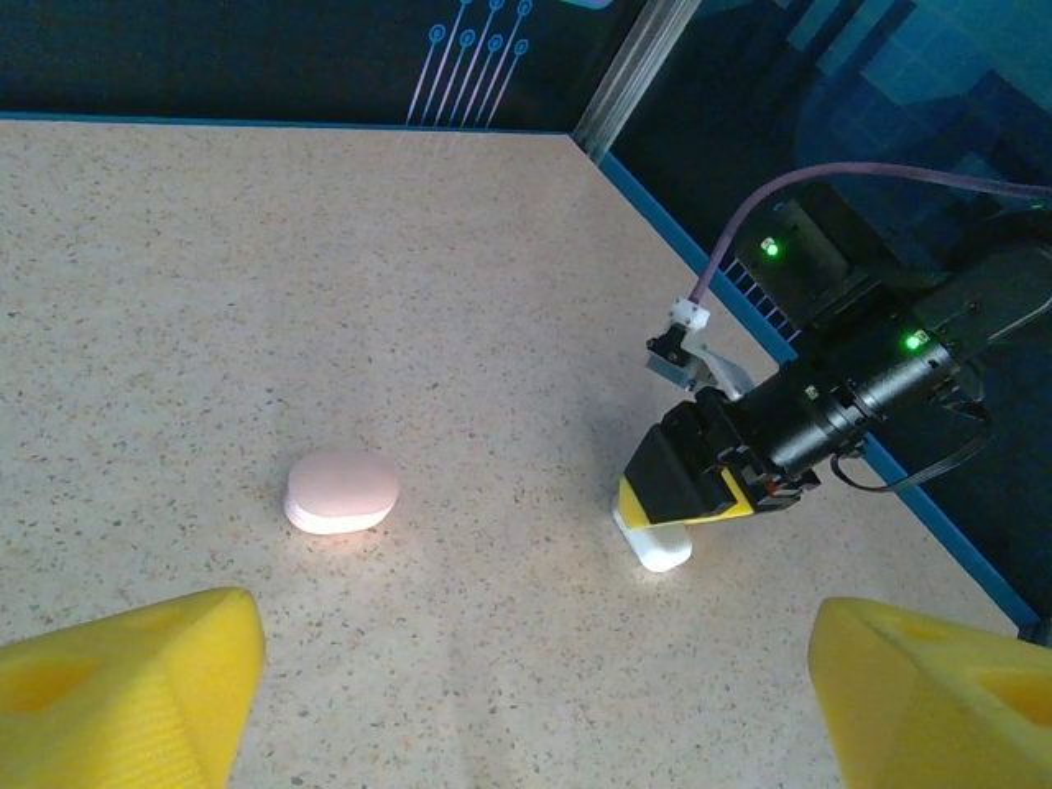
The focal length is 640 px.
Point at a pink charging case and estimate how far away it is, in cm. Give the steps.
Location: (342, 492)
Endpoints: (286, 492), (398, 492)
Apparent size = 398 - 286 = 112 px
True size ≈ 5.8 cm
Depth = focal length * true size / apparent size = 640 * 5.8 / 112 = 33.1 cm
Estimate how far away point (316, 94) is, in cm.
57.1
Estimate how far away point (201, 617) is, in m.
0.080
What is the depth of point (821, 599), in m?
0.481
